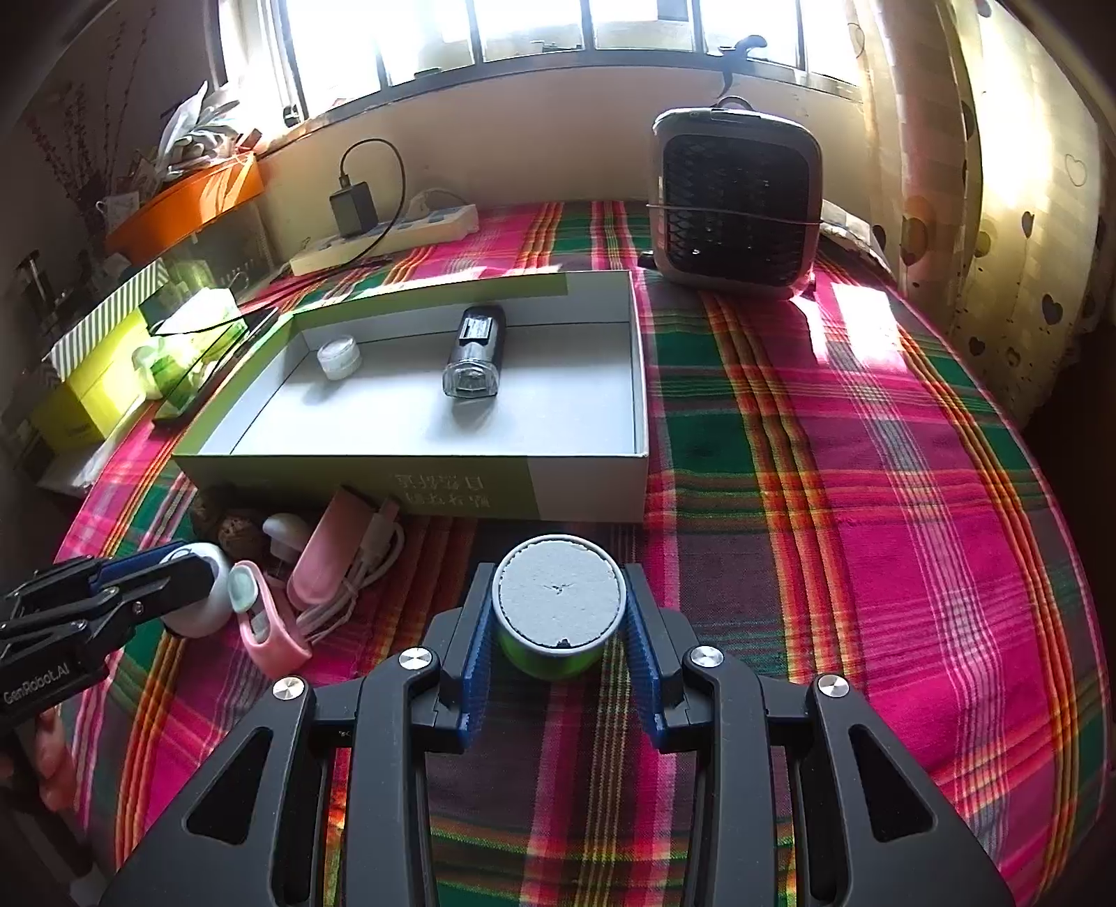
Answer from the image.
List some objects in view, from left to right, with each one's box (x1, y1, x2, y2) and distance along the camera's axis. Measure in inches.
green white box: [174, 271, 648, 522]; 9.3 in
pink handheld device: [227, 561, 311, 680]; 4.6 in
pink handheld device: [287, 488, 375, 611]; 5.1 in
white power strip: [289, 204, 479, 276]; 15.9 in
white cable: [296, 523, 405, 644]; 5.1 in
black power adapter: [329, 174, 379, 237]; 16.3 in
gray space heater: [649, 107, 822, 298]; 8.5 in

